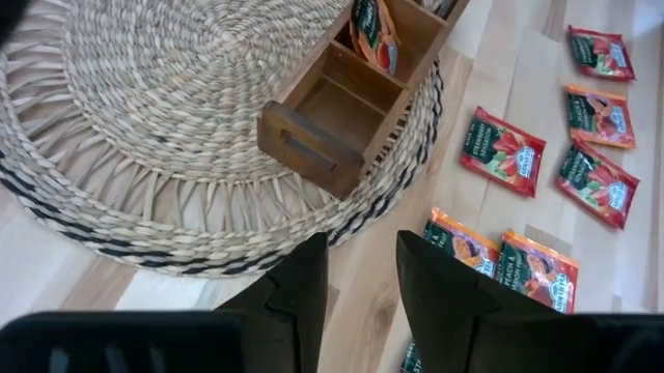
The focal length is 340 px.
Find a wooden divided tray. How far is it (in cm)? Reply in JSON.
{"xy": [328, 119], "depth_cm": 26.8}
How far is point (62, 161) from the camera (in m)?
0.23
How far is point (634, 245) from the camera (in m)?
0.30
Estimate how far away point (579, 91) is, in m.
0.35
